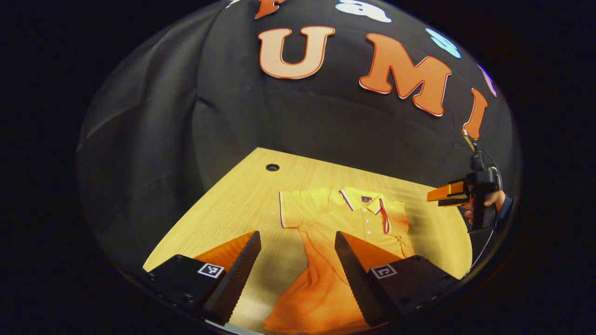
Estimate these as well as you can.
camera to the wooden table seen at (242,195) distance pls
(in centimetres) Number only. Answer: 43.7
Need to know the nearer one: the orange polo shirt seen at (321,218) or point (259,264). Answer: point (259,264)
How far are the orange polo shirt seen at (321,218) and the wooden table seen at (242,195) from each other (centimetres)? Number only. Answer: 25.1
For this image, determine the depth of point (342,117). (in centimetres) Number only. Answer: 53.2
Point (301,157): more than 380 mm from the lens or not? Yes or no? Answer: Yes
